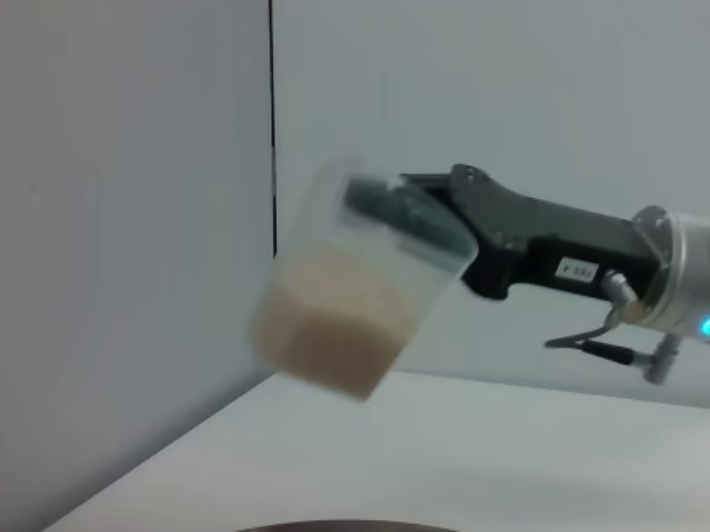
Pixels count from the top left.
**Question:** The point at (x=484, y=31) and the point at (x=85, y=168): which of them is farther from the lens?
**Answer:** the point at (x=484, y=31)

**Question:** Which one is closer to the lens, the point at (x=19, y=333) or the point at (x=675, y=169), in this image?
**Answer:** the point at (x=19, y=333)

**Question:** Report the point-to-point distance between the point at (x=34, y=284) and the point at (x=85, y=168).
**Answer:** roughly 85 millimetres

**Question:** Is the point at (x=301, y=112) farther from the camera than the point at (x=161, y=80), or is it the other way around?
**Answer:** the point at (x=301, y=112)

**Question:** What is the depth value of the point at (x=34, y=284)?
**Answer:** roughly 623 millimetres

